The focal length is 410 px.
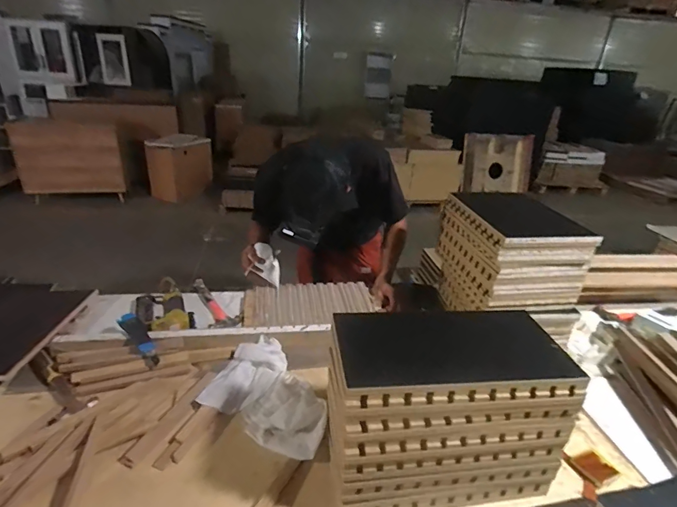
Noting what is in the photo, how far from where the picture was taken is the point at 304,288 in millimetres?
1218

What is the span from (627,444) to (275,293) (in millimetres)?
880

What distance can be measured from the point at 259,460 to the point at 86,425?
30.5 cm

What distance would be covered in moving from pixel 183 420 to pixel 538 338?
2.151 ft

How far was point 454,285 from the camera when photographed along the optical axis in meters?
1.15

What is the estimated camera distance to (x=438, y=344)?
0.76 metres

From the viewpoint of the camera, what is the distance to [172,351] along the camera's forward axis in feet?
2.97

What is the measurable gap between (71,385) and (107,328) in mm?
183

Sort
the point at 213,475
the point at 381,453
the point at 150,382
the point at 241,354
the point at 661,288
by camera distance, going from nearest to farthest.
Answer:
1. the point at 381,453
2. the point at 213,475
3. the point at 150,382
4. the point at 241,354
5. the point at 661,288

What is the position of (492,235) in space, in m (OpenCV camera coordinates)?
(0.355, -0.041, 0.939)

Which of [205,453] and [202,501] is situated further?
[205,453]

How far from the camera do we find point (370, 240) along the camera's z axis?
1.57 m

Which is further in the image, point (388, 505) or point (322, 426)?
point (322, 426)

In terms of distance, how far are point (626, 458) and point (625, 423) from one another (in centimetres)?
11.0

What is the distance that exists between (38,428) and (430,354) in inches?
28.15

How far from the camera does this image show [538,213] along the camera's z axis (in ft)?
3.42

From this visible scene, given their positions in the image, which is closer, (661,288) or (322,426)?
(322,426)

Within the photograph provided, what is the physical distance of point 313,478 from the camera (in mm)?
690

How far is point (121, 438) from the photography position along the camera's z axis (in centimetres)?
71.6

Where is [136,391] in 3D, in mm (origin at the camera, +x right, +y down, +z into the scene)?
(-402, 276, 810)

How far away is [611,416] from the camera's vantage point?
87.5 centimetres

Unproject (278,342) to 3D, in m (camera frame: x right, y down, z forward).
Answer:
(-0.140, 0.210, 0.952)

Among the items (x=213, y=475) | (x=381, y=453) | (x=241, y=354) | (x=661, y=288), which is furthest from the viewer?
(x=661, y=288)
